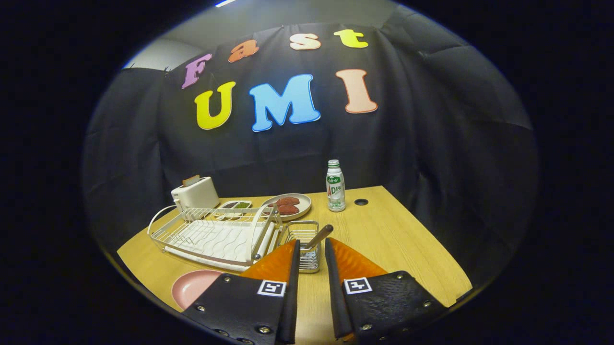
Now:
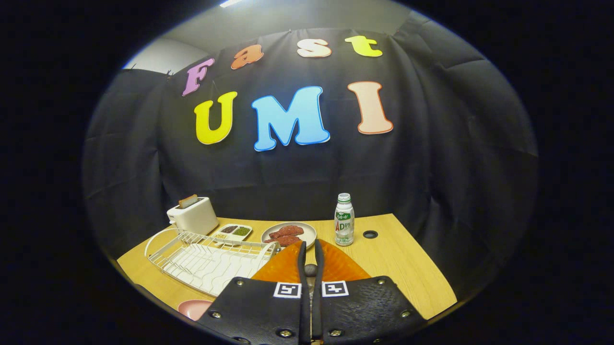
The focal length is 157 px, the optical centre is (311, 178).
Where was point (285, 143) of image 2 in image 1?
[280, 123]
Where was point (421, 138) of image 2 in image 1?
[405, 117]
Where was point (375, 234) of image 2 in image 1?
[366, 201]
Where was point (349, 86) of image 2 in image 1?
[337, 73]
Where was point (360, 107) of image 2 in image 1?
[347, 91]
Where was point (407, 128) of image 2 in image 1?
[392, 107]
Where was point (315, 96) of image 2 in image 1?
[307, 82]
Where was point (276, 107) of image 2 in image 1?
[272, 93]
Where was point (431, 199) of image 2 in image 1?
[419, 173]
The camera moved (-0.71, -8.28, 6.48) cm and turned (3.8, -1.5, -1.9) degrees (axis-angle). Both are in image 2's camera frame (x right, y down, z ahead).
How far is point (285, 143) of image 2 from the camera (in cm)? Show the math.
Same point in image 1: (280, 123)
Lens distortion: too large to triangulate
Depth ≈ 64.5 cm
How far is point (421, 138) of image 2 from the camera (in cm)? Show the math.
Same point in image 1: (405, 117)
Lens distortion: too large to triangulate
Depth ≈ 57.5 cm
